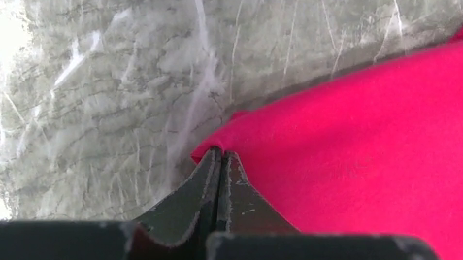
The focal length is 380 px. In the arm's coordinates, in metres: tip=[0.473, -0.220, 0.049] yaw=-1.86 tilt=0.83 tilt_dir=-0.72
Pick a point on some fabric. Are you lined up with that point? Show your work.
Fabric: pixel (425, 145)
Where the gripper would land if it went straight down: (199, 142)
Offset right in the image: about 0.124 m
Offset up in the image: about -0.008 m
Image right, in the arm's axes = (cos(yaw), sin(yaw)) = (cos(-1.86), sin(-1.86)) = (-0.285, -0.958)
Image up, in the arm's axes = (-sin(yaw), cos(yaw)) = (0.958, -0.285)
Move = offset right * image right + offset up * image up = 0.124 * (-0.285, -0.958) + (-0.008) * (0.958, -0.285) = (-0.043, -0.117) m
New position = tip + move = (0.473, -0.220) + (-0.043, -0.117) = (0.430, -0.337) m
Length of the move = sqrt((-0.043)^2 + (-0.117)^2) = 0.125 m
Lined up (within 0.02 m)? 0.125 >= 0.02, so no
